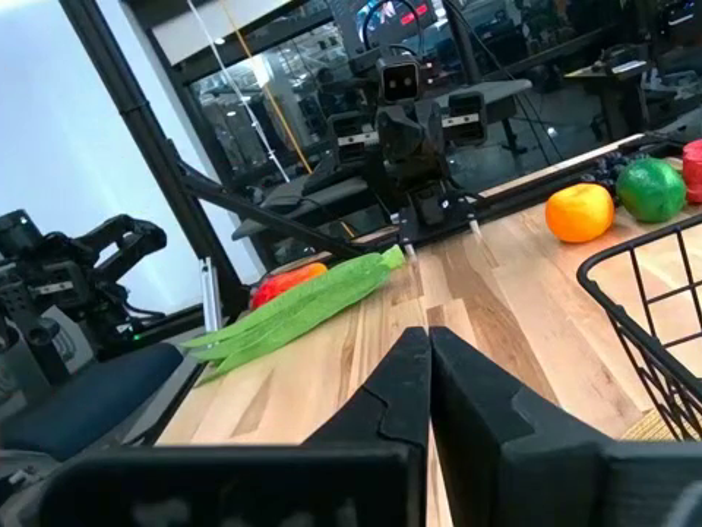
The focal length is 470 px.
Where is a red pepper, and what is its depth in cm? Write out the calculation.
Position in the image: (288, 278)
Opposite edges: (251, 299), (319, 263)
Size in pixels = sqrt((319 - 251)^2 + (299 - 263)^2) = 77 px
True size ≈ 11.0 cm
Distance from the camera = focal length * true size / size in pixels = 470 * 11.0 / 77 = 67.1 cm
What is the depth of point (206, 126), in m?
3.766
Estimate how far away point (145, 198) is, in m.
2.887
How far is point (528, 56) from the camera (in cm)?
350.5
